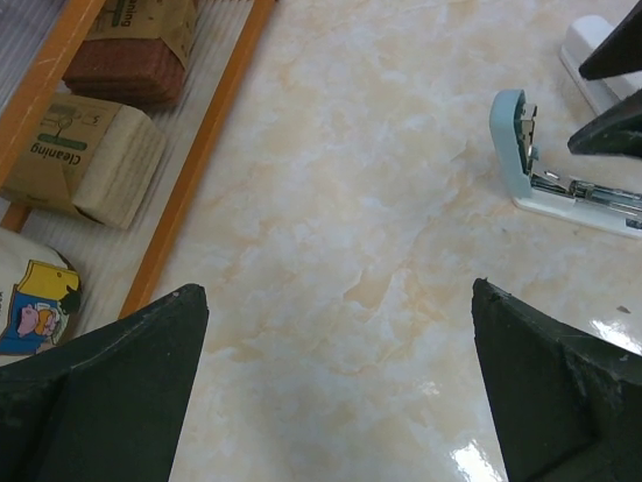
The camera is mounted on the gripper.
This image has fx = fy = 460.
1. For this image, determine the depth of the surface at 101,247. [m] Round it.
0.44 m
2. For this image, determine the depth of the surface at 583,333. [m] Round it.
0.09 m
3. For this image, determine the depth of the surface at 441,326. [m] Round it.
0.35 m
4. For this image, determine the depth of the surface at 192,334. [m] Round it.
0.14 m
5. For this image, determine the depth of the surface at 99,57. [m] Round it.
0.42 m
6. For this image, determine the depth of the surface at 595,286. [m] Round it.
0.33 m
